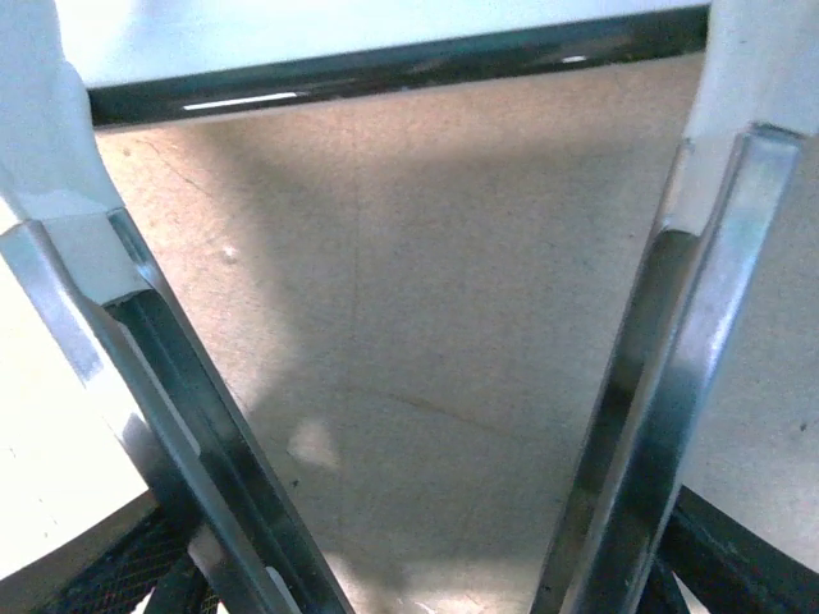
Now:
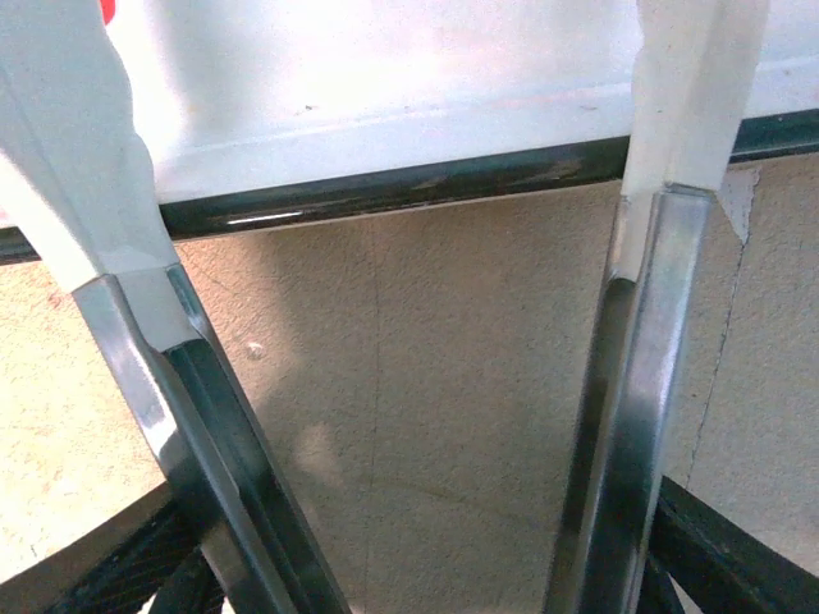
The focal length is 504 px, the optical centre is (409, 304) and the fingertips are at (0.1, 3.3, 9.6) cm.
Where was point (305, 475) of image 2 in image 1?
[280, 383]
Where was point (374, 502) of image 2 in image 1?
[349, 410]
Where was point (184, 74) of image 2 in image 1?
out of view
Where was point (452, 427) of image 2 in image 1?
[431, 337]
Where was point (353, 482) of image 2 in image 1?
[329, 391]
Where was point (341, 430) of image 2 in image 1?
[317, 337]
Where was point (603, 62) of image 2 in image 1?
out of view
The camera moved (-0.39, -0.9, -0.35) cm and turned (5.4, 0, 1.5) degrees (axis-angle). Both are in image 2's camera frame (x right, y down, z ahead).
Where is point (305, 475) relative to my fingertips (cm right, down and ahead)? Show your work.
In image 1: (280, 383)
Lens distortion: small
With the camera's turn undone = (280, 383) rotated by (-5.4, 0, -1.5) degrees = (280, 436)
Disparity in y = 436 - 475 = -39 px
Pixels from centre = 436 - 304 = 132 px
Depth = (focal length · move down - pixels from centre · move ahead) / disparity = (504 · (-0.9) - 132 · (-0.35)) / (-39) = (-453.6 - (-46.2)) / (-39) = -407.4 / (-39) = 10.4 cm
Right of the camera = (x - centre x) · depth / focal length = (305 - 409) · 10.4 / 504 = -2.1 cm
Down from the camera = (y - centre y) · depth / focal length = (475 - 304) · 10.4 / 504 = 3.5 cm
From the fingertips = (right, down, depth) - fingertips = (-2.1, 3.5, 10.4) - (0.1, 3.3, 9.6) = (-2.2, 0.2, 0.8) cm
If I closed now, would that point be between the fingertips? maybe
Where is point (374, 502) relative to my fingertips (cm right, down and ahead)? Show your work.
In image 1: (349, 410)
Lens distortion: small
With the camera's turn undone = (349, 410) rotated by (-5.4, 0, -1.5) degrees = (351, 462)
Disparity in y = 462 - 502 = -40 px
Pixels from centre = 462 - 304 = 158 px
Depth = (focal length · move down - pixels from centre · move ahead) / disparity = (504 · (-0.9) - 158 · (-0.35)) / (-40) = (-453.6 - (-55.3)) / (-40) = -398.3 / (-40) = 10.0 cm
Right of the camera = (x - centre x) · depth / focal length = (374 - 409) · 10.0 / 504 = -0.7 cm
Down from the camera = (y - centre y) · depth / focal length = (502 - 304) · 10.0 / 504 = 3.9 cm
From the fingertips = (right, down, depth) - fingertips = (-0.7, 3.9, 10.0) - (0.1, 3.3, 9.6) = (-0.8, 0.6, 0.4) cm
If I closed now, would that point be between the fingertips? yes
